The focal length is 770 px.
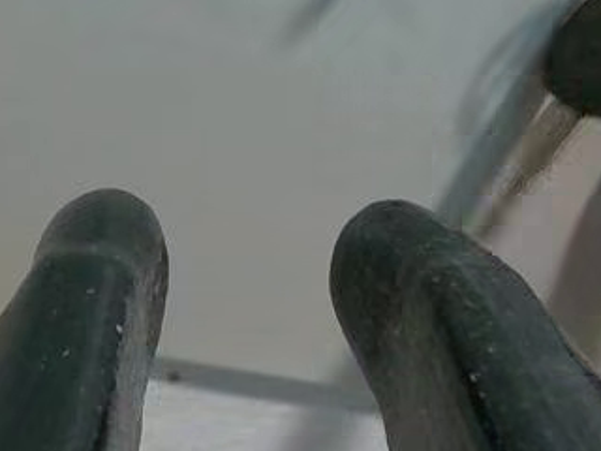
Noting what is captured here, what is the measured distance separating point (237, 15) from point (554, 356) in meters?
0.136

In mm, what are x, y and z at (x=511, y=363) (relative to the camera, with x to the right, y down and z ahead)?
(18, 12, 69)

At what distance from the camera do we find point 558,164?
218mm

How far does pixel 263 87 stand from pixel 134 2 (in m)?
0.039

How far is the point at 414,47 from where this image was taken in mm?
197

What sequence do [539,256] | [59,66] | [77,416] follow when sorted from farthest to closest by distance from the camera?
1. [539,256]
2. [59,66]
3. [77,416]

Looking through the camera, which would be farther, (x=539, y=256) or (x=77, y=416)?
(x=539, y=256)

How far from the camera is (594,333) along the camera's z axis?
0.816 feet

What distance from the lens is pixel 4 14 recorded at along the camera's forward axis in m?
0.175

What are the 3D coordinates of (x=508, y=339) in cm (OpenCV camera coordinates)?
(1.8, 1.0, 7.1)

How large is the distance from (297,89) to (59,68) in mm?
60

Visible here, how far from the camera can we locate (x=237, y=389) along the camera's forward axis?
23.0 centimetres

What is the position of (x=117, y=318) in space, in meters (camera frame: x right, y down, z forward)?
(-0.017, 0.009, 0.070)

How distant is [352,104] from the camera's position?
0.200 metres

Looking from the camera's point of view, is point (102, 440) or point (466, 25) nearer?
point (102, 440)

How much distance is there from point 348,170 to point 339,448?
0.302 feet

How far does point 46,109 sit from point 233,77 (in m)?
0.048

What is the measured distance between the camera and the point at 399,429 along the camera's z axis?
3.41 inches

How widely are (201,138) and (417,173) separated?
2.34 inches

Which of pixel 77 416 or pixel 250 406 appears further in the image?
pixel 250 406

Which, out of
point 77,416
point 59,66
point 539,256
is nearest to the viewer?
point 77,416

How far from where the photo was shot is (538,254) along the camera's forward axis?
23.0cm

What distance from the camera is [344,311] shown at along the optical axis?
10.3 cm
